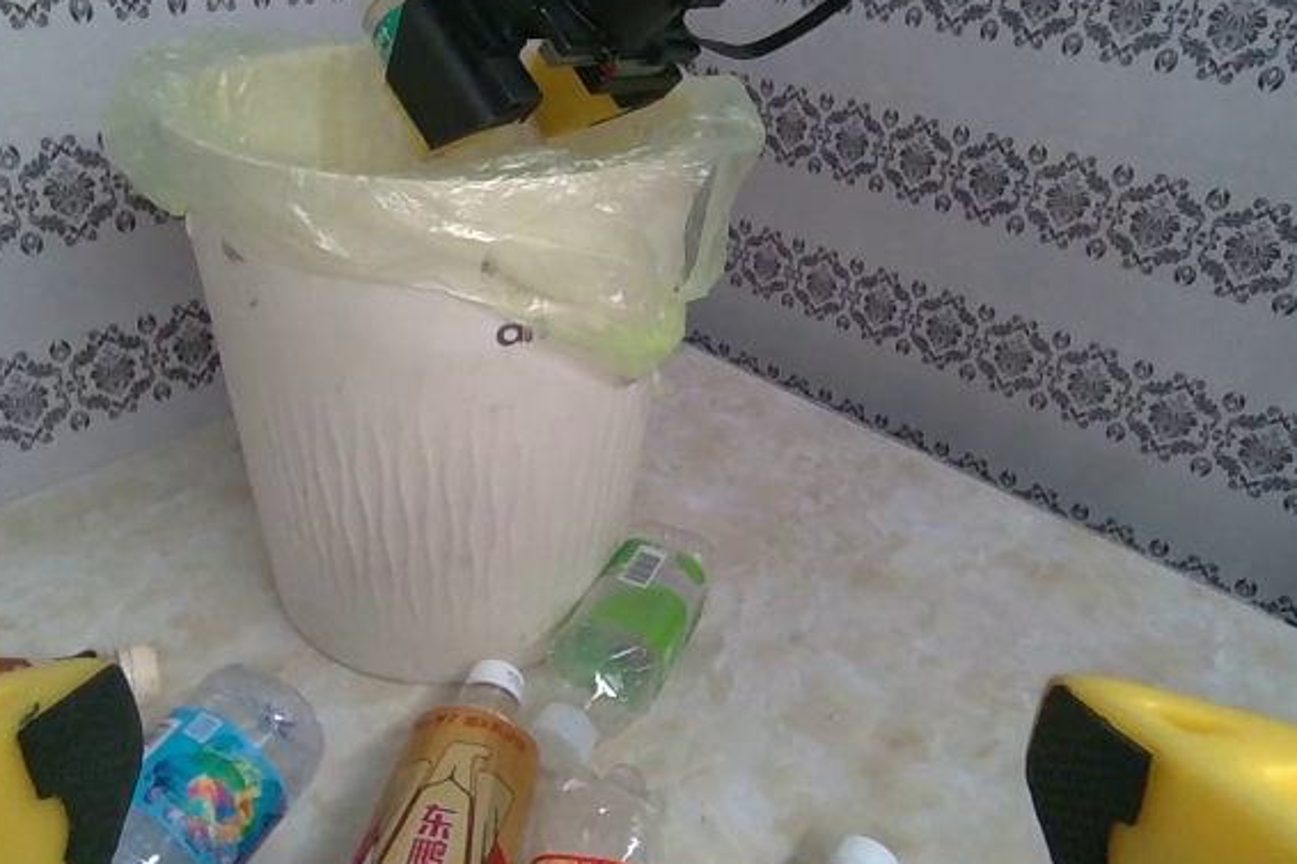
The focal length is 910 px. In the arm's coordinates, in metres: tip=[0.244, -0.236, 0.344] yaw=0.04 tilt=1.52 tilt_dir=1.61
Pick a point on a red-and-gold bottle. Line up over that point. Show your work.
Red-and-gold bottle: pixel (431, 835)
Going straight down, the gripper lands: below the image
Error right in the image ≈ -0.041 m
Error up in the image ≈ 0.161 m
Image right, in the arm's axes = (cos(yaw), sin(yaw)) = (cos(0.04), sin(0.04)) = (0.999, 0.040)
Image up, in the arm's axes = (-sin(yaw), cos(yaw)) = (-0.040, 0.999)
Move = error right * image right + error up * image up = -0.041 * (0.999, 0.040) + 0.161 * (-0.040, 0.999) = (-0.047, 0.159) m
Target = tip + move = (0.244, -0.236) + (-0.047, 0.159) = (0.197, -0.077) m
Distance to move = sqrt((-0.047)^2 + 0.159^2) = 0.166 m
Lined up already (within 0.02 m)? 0.166 >= 0.02, so no
